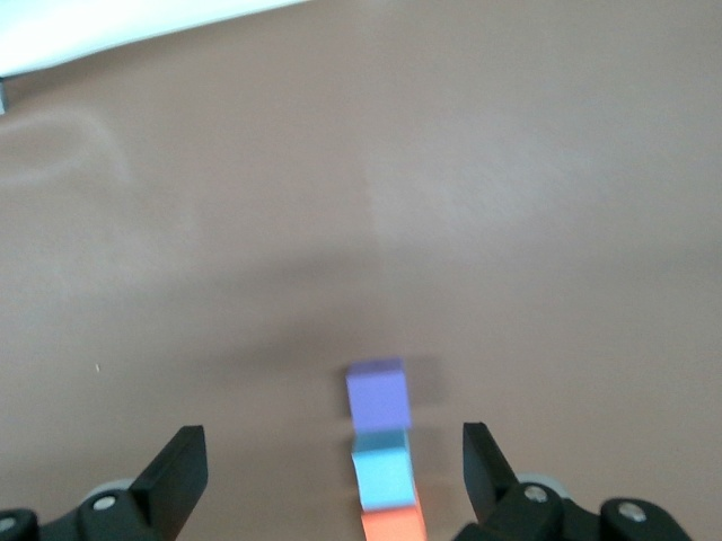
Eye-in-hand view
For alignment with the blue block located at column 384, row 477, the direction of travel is right.
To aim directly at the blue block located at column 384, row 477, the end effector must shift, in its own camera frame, down.
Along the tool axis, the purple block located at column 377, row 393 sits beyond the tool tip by 287 mm.
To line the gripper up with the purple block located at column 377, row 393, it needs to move 28 mm to the right.
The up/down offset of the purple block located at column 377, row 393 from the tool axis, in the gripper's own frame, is 103 mm down.
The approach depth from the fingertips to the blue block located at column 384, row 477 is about 285 mm.
